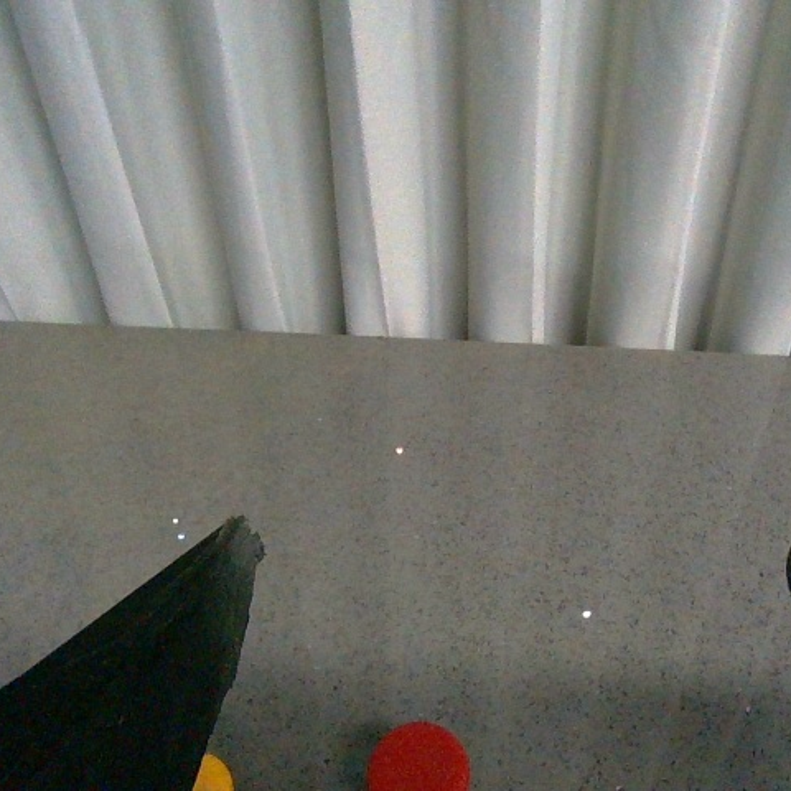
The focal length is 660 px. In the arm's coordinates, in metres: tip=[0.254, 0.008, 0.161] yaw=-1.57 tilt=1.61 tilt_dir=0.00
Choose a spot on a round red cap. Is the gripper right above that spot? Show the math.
Round red cap: at (421, 758)
Where the gripper would land: below the picture
Error right in the picture ≈ -0.018 m
Error up in the picture ≈ 0.071 m
Picture right, in the arm's axes = (cos(yaw), sin(yaw)) = (cos(-1.57), sin(-1.57)) = (0.001, -1.000)
Picture up, in the arm's axes = (-sin(yaw), cos(yaw)) = (1.000, 0.001)
Move = error right * picture right + error up * picture up = -0.018 * (0.001, -1.000) + 0.071 * (1.000, 0.001) = (0.071, 0.018) m
Goal = tip + move = (0.254, 0.008) + (0.071, 0.018) = (0.325, 0.026) m
Distance to move = sqrt(0.071^2 + 0.018^2) = 0.073 m
Lined up (within 0.02 m)? 0.073 >= 0.02, so no
